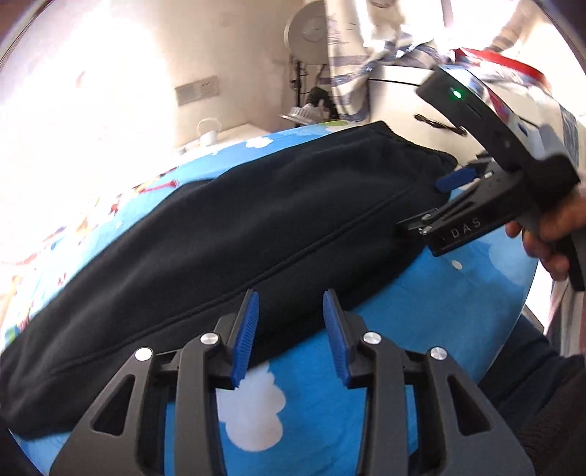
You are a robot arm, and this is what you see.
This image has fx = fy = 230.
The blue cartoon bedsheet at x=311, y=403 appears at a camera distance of 4 in.
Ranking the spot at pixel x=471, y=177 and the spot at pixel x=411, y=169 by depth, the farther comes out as the spot at pixel x=411, y=169.
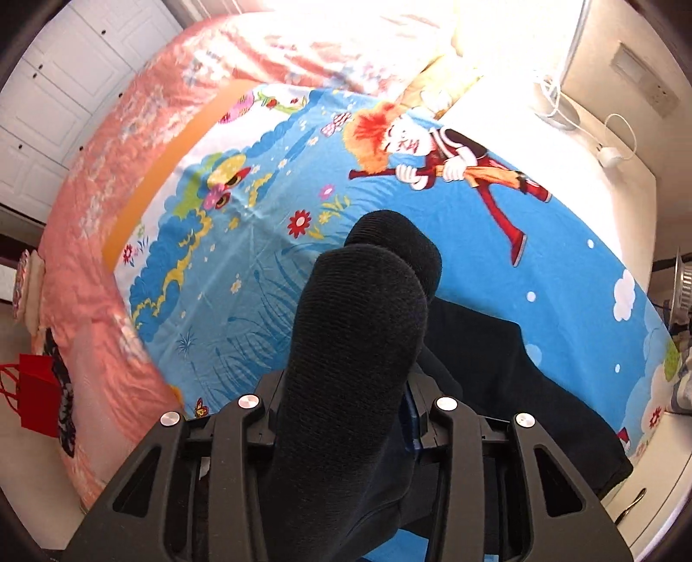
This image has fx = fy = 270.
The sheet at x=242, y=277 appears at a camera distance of 14 in.
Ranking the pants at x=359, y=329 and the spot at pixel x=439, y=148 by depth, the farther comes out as the spot at pixel x=439, y=148.
